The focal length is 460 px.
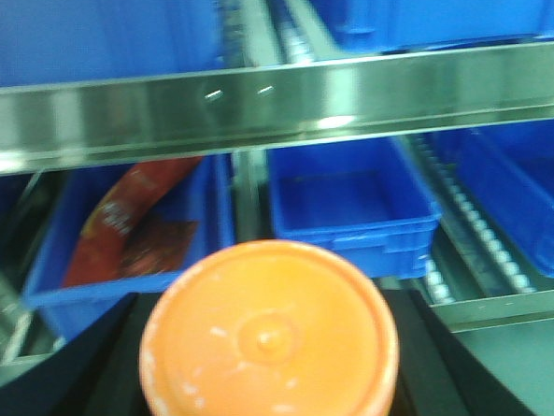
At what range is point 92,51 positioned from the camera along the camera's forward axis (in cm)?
49.6

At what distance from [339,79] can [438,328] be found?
470mm

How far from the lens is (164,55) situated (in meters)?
0.505

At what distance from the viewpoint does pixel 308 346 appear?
0.088 meters

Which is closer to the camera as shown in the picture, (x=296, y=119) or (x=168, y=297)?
(x=168, y=297)

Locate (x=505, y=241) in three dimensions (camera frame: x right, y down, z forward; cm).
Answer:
(49.2, 7.2, 102.1)

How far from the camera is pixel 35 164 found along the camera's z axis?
54.7 centimetres

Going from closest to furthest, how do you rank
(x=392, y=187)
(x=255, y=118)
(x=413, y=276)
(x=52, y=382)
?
(x=52, y=382) → (x=255, y=118) → (x=392, y=187) → (x=413, y=276)

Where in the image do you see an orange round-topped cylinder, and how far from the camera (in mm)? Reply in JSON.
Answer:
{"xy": [268, 336], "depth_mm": 89}

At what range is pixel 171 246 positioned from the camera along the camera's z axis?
3.384 ft

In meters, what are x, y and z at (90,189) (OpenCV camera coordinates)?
(-0.415, -0.042, 1.019)

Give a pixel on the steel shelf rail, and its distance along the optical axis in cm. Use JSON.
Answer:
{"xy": [277, 99], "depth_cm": 53.9}

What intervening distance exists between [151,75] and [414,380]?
0.497 metres

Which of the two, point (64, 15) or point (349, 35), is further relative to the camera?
point (349, 35)

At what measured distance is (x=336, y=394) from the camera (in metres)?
0.080

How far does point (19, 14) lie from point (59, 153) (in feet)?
0.516

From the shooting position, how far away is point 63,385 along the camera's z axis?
76mm

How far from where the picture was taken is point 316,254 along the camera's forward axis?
0.337 feet

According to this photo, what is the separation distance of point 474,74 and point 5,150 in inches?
22.25
